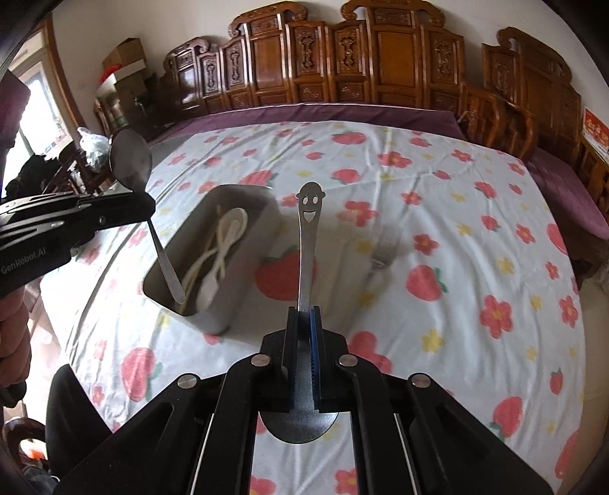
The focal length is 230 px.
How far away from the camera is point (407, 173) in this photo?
0.381 m

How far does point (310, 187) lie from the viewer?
0.163m

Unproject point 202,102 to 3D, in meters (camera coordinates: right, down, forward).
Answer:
(-0.716, -1.096, 1.294)

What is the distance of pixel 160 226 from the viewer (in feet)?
1.332

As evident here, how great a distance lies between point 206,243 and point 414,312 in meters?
0.307

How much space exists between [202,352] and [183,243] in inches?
6.26

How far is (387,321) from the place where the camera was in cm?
23.3

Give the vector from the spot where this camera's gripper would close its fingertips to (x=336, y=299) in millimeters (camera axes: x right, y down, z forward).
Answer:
(36, 11, 131)

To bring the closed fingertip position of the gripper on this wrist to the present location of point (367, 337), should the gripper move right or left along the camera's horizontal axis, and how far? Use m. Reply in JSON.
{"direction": "right", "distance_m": 0.065}

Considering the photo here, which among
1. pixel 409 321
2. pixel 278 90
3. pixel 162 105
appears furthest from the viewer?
pixel 162 105

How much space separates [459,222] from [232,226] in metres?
0.342

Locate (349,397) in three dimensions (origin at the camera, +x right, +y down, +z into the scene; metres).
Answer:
(0.015, 0.046, 0.066)

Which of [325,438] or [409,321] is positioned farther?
[409,321]

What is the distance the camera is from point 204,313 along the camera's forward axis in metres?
0.215

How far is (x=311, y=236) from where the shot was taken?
14.7 cm

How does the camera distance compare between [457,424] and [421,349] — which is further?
[421,349]

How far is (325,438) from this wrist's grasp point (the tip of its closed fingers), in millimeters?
141

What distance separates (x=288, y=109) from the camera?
3.366 ft

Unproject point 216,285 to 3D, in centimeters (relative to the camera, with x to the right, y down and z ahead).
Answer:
(-10.6, 3.4, 27.3)

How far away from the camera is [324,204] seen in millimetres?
358

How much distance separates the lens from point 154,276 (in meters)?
0.266

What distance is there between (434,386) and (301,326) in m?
0.072

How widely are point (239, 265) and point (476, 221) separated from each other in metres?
0.352

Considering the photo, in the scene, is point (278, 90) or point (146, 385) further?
point (278, 90)

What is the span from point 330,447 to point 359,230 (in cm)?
26.8

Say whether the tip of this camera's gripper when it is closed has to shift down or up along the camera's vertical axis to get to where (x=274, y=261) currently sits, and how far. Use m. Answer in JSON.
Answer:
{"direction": "up", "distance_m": 0.031}

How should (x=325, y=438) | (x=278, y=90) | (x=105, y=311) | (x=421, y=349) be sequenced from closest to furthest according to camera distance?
1. (x=325, y=438)
2. (x=421, y=349)
3. (x=105, y=311)
4. (x=278, y=90)
